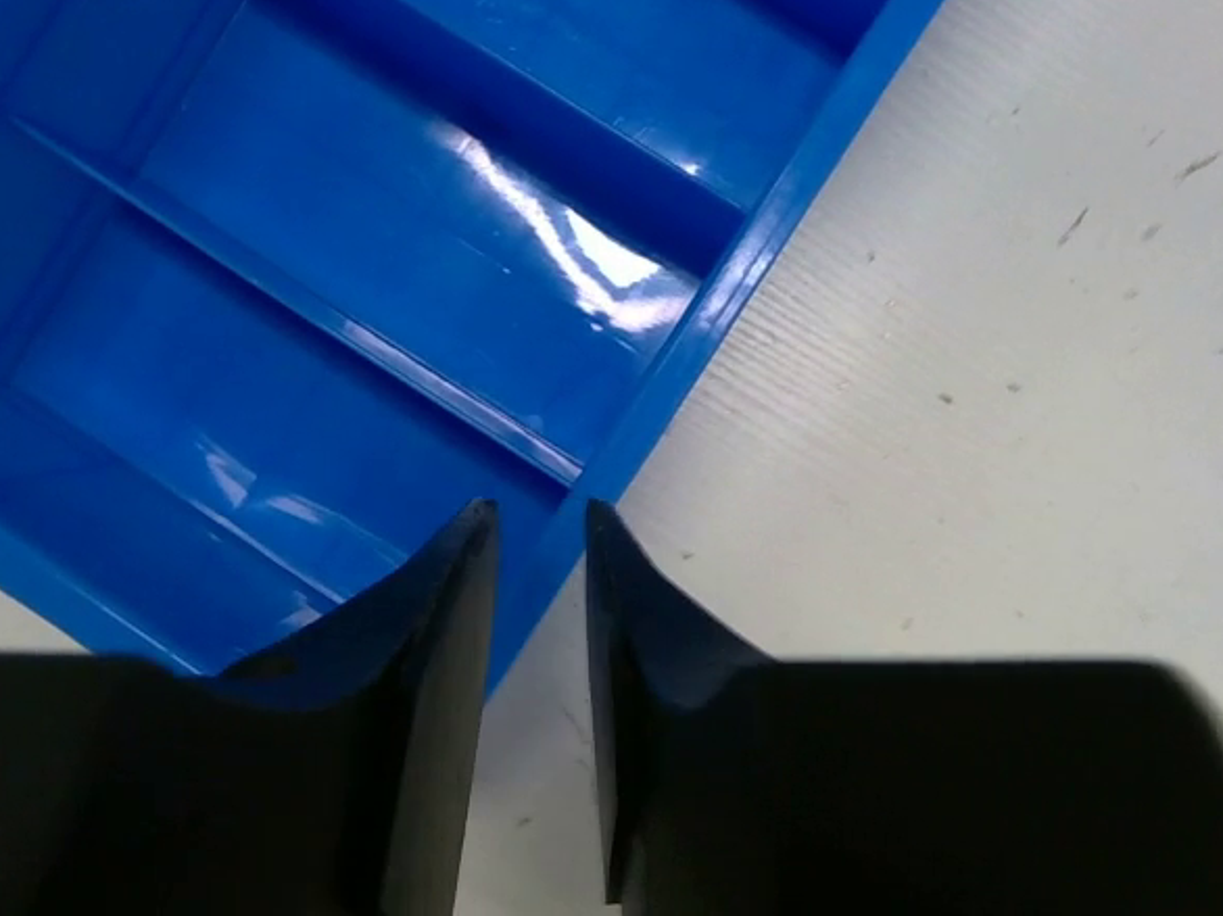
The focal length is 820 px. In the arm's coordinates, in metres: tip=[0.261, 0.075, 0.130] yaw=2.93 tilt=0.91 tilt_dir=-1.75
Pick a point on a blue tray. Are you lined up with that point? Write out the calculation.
Blue tray: at (326, 228)
Where the gripper would land, going straight down: (554, 504)
Error right in the picture ≈ -0.080 m
Error up in the picture ≈ 0.084 m
Picture right, in the arm's axes = (cos(yaw), sin(yaw)) = (cos(2.93), sin(2.93)) = (-0.978, 0.210)
Picture up, in the arm's axes = (-sin(yaw), cos(yaw)) = (-0.210, -0.978)
Move = error right * picture right + error up * picture up = -0.080 * (-0.978, 0.210) + 0.084 * (-0.210, -0.978) = (0.061, -0.099) m
Goal = tip + move = (0.261, 0.075) + (0.061, -0.099) = (0.322, -0.024) m
Distance to move = sqrt(0.061^2 + (-0.099)^2) = 0.116 m
Lined up (within 0.02 m)? 0.116 >= 0.02, so no
